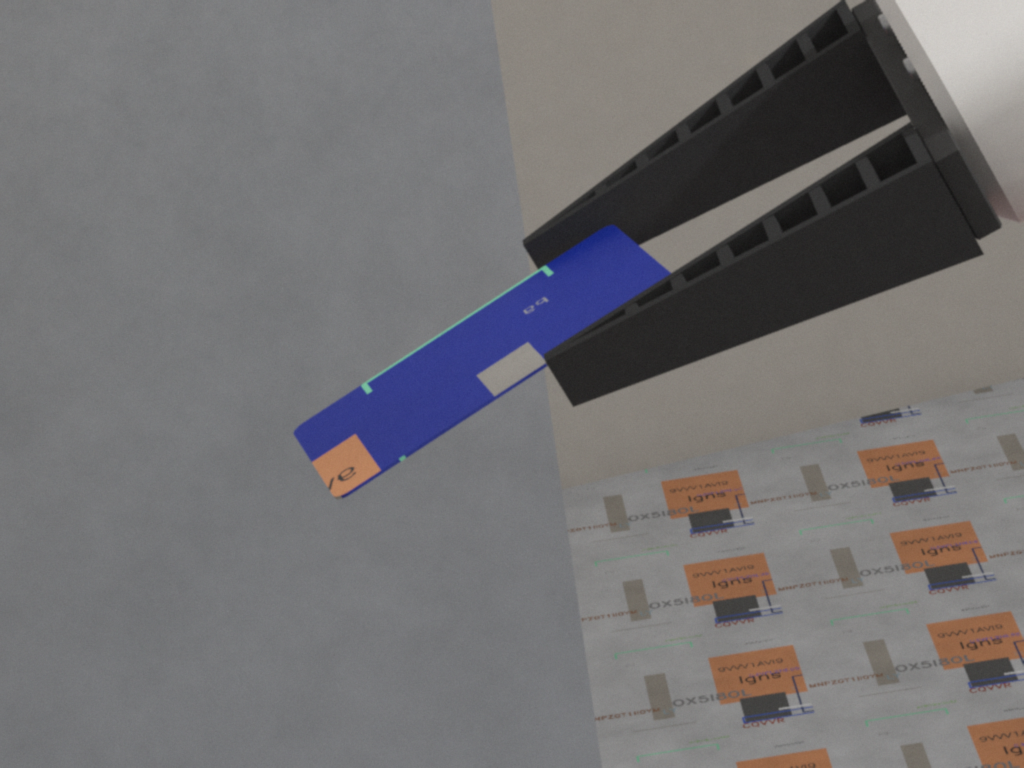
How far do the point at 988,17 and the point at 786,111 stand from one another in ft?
0.261

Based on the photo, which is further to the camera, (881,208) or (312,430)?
(312,430)

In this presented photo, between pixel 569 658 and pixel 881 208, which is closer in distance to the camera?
pixel 881 208

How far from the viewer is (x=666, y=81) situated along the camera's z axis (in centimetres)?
336.4

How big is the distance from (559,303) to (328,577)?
139.7 centimetres

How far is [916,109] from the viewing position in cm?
75.0

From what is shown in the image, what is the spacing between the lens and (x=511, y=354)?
0.781 meters

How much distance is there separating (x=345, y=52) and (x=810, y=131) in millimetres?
1260

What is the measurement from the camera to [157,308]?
2.105 meters

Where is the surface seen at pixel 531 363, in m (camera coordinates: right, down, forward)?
(0.004, -0.004, 0.770)

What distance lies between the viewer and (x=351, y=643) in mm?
2195

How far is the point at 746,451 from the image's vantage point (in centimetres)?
350.1

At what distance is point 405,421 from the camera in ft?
2.561

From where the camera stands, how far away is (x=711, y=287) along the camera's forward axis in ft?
2.418

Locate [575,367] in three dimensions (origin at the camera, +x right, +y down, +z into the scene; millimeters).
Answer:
(13, -3, 751)

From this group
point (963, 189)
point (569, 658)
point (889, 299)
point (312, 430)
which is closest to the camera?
point (963, 189)

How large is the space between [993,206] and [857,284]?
35 mm

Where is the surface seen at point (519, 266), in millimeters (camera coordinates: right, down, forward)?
(4, -68, 2111)

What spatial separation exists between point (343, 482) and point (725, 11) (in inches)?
103.28

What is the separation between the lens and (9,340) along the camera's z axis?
2106mm

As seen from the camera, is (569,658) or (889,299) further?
(889,299)

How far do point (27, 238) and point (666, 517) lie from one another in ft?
4.549

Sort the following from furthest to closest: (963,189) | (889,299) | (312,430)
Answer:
(889,299)
(312,430)
(963,189)
